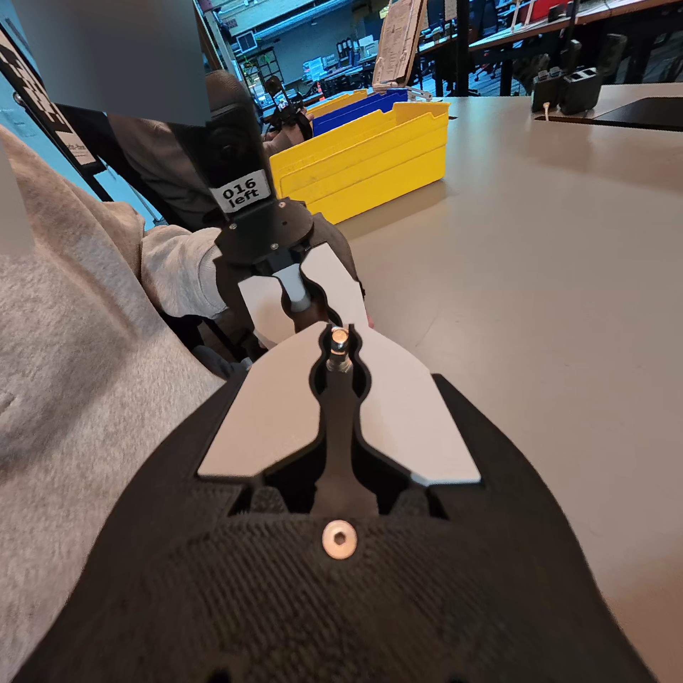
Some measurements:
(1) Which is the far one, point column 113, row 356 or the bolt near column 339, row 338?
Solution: Point column 113, row 356
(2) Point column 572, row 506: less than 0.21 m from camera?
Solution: Yes
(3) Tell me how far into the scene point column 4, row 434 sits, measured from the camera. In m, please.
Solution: 0.175 m
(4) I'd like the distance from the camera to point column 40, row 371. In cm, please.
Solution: 20.4 cm
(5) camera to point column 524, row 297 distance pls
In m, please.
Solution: 0.257 m
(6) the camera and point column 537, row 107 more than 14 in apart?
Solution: Yes
